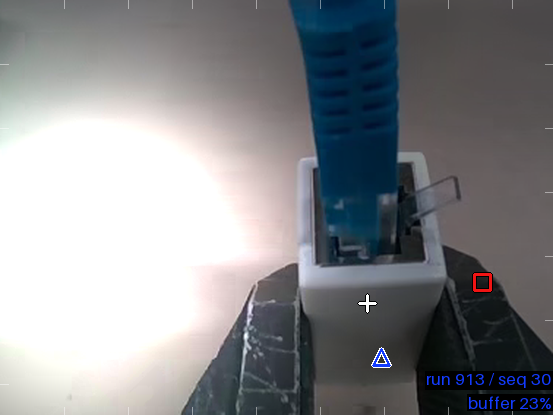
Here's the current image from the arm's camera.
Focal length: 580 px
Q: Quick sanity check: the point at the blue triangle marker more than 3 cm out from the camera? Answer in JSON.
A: {"result": true}
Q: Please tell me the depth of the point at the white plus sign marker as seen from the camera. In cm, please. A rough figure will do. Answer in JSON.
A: {"result_cm": 7}
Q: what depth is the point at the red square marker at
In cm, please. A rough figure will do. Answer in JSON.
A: {"result_cm": 8}
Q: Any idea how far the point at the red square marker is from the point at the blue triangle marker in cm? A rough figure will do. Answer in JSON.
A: {"result_cm": 2}
